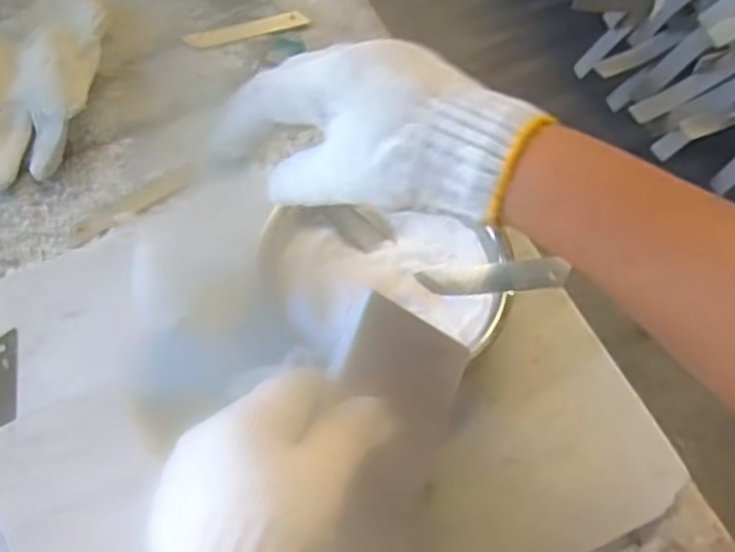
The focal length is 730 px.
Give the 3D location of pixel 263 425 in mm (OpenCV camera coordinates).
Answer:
(-44, 63, 304)

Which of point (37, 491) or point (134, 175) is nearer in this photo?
point (37, 491)

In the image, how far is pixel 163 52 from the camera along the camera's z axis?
57.6cm

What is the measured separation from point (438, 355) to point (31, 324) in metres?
0.27

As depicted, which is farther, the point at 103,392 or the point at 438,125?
the point at 103,392

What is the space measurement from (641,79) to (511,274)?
1.24 metres

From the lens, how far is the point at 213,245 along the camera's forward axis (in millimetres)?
483

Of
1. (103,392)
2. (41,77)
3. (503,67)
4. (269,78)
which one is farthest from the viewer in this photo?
(503,67)

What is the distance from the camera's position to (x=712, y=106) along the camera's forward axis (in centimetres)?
147.0

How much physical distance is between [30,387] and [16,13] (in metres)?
0.33

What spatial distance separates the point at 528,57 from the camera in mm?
1732

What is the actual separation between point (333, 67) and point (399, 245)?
0.17 meters

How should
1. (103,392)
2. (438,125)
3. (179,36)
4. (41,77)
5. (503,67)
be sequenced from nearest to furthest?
(438,125) < (103,392) < (41,77) < (179,36) < (503,67)

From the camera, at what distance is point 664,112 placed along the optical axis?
1.50 meters

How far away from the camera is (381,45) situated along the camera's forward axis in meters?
0.33

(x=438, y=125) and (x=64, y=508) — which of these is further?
(x=64, y=508)

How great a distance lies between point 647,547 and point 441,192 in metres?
0.26

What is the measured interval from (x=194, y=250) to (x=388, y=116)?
0.712 ft

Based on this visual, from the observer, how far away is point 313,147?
0.34 m

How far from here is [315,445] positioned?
12.44 inches

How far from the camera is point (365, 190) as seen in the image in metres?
0.33

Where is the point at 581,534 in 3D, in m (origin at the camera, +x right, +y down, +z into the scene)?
(0.121, 0.147, 0.432)

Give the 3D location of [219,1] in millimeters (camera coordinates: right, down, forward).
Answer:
(-123, -226, 600)
